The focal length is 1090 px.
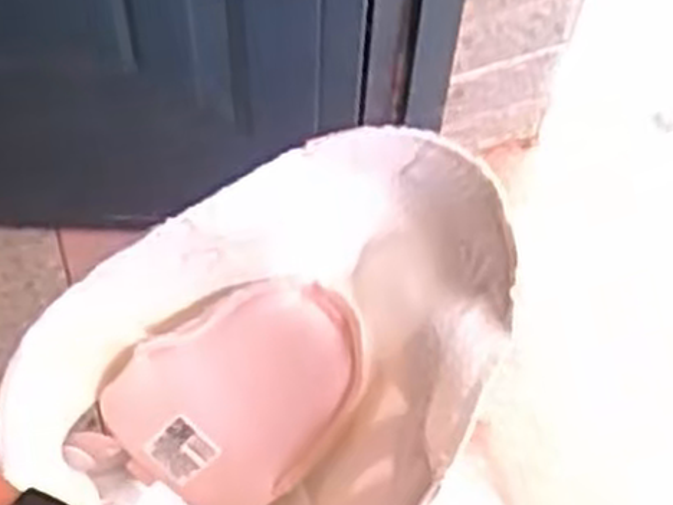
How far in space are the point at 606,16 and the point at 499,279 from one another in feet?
3.118

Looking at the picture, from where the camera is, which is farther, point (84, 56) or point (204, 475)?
point (84, 56)

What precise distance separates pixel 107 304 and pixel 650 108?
0.940 metres

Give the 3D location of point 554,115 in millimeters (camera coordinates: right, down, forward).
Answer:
(223, -138, 1184)

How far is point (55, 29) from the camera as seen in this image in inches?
33.52

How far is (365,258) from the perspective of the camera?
0.415m

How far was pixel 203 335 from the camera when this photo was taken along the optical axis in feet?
1.414

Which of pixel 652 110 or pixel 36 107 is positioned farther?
pixel 652 110

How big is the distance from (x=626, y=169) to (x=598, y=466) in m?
0.359

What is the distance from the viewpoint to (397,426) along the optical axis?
0.413m

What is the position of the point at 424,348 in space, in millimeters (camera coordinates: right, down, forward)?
(31, 35, 394)

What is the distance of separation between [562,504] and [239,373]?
23.46 inches

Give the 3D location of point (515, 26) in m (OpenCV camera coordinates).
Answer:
(0.152, -0.192, 0.993)

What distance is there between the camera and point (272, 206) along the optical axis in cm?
38.8

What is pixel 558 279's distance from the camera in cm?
108.6

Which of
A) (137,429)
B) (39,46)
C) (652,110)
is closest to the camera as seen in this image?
(137,429)

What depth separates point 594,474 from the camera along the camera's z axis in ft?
3.190

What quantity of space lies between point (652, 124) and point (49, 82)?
655 mm

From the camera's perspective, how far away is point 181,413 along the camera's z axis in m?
0.446

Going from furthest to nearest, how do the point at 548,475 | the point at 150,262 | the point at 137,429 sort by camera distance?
the point at 548,475 → the point at 137,429 → the point at 150,262

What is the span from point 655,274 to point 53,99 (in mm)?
619

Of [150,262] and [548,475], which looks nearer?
[150,262]

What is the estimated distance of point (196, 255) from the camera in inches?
15.76
